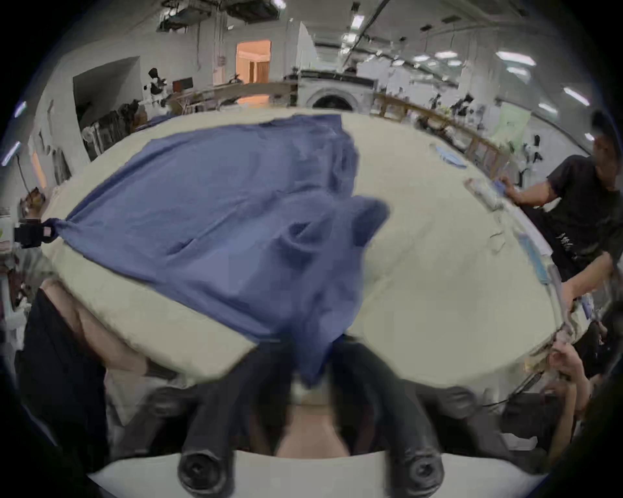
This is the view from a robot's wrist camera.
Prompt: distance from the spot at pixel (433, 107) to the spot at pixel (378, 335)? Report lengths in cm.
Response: 710.8

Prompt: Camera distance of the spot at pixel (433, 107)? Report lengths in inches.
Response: 152.8

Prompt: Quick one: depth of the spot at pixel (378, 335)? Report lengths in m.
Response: 0.119

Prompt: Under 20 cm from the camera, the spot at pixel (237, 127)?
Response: Nope.

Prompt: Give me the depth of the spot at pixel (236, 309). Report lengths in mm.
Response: 98

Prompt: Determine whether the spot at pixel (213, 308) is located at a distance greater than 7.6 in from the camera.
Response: Nope.

